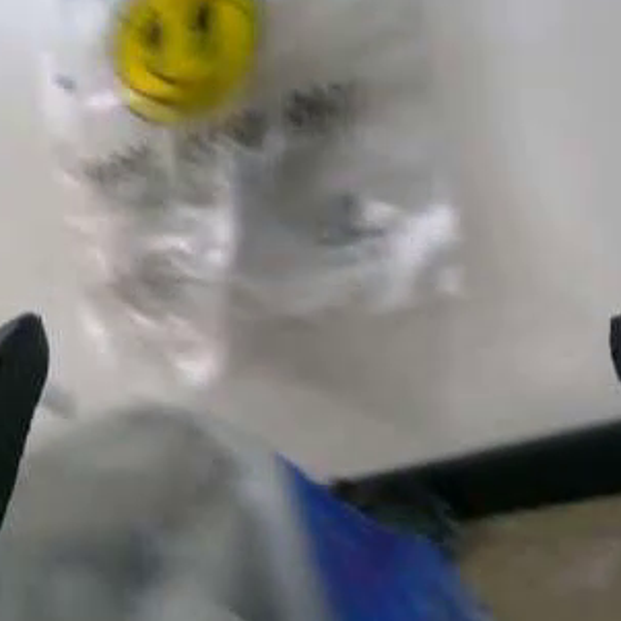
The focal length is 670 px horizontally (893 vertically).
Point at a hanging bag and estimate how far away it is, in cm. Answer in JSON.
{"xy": [201, 93], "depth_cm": 45.1}
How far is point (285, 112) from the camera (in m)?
0.450
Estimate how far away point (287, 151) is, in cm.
45.9
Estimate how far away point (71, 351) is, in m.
0.655
